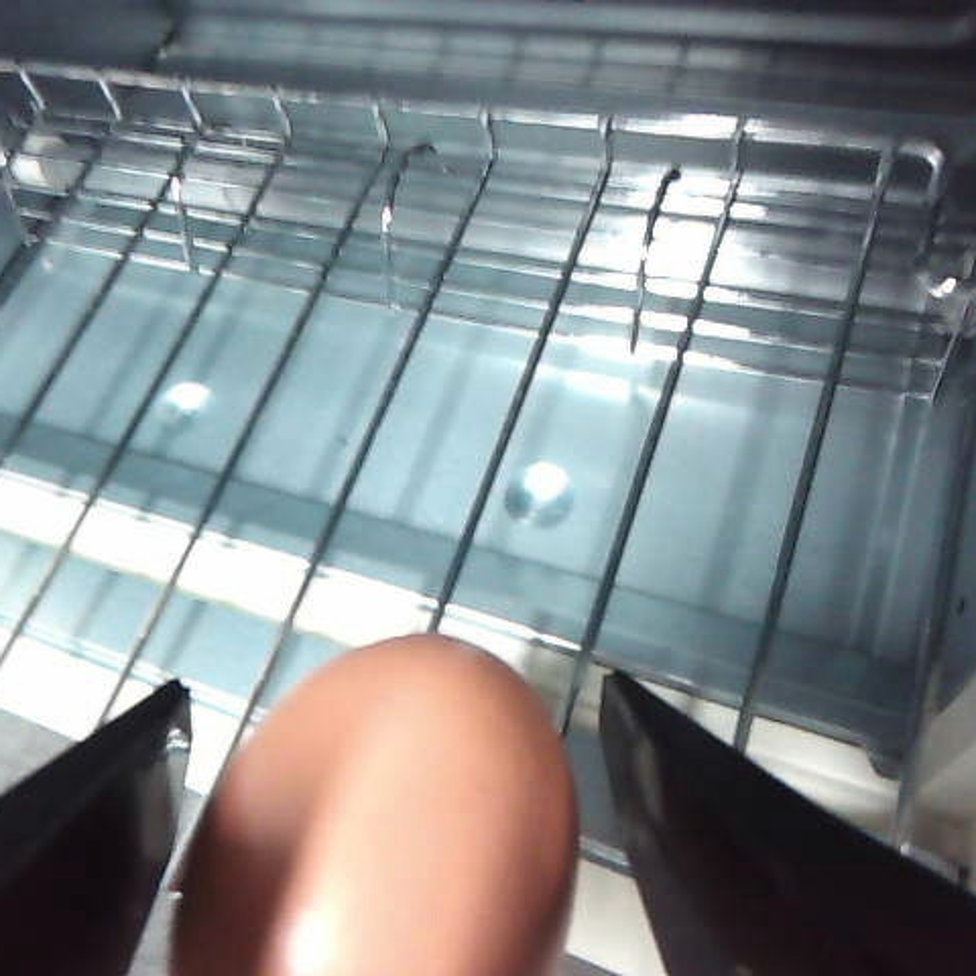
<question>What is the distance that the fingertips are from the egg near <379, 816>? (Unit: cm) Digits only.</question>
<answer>2.9</answer>
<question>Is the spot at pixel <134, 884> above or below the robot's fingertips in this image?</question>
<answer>below</answer>
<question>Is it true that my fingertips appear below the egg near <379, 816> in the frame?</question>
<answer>no</answer>
